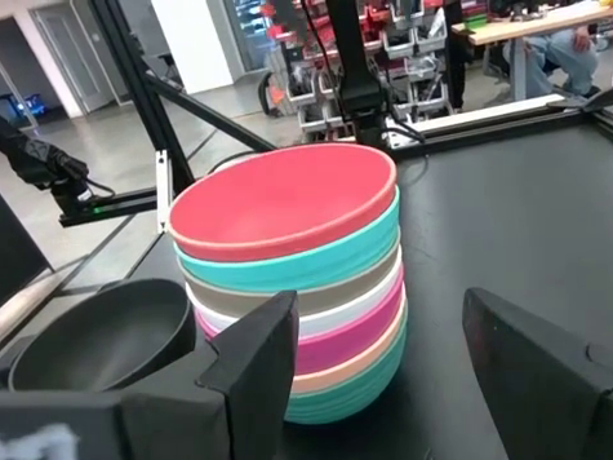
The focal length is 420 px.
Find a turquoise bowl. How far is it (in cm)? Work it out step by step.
Location: (319, 407)
Edge pixels: (300, 423), (404, 343)
Size in the image = √((404 − 300)² + (423 − 343)²) = 131 px
True size ≈ 9.1 cm
Distance from the camera = focal length × true size / size in the image = 420 × 9.1 / 131 = 29.2 cm
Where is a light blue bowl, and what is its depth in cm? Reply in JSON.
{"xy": [305, 270], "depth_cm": 22.1}
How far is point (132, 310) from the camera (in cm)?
42.3
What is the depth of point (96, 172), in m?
3.745
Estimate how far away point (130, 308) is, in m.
0.423
